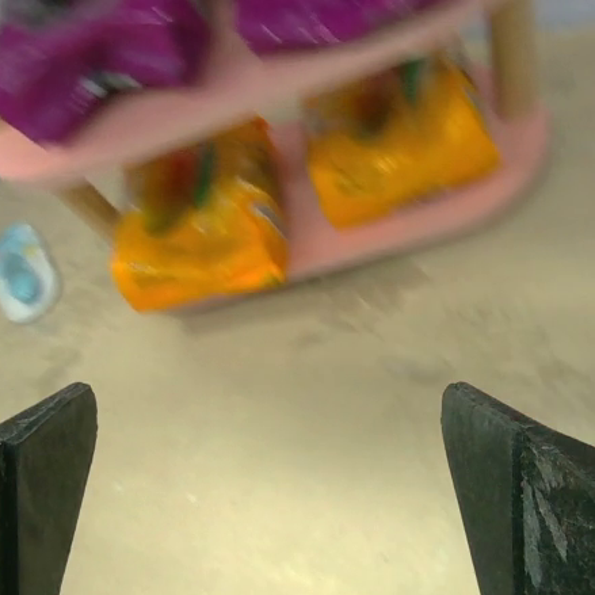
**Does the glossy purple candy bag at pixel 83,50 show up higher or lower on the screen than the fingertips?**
higher

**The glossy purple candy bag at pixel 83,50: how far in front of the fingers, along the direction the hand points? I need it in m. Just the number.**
0.249

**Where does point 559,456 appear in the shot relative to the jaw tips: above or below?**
below

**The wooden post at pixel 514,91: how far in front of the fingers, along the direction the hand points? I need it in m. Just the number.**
0.328

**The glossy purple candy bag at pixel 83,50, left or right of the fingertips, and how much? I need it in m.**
0.107 left

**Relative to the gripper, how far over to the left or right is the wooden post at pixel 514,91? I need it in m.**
0.178 right

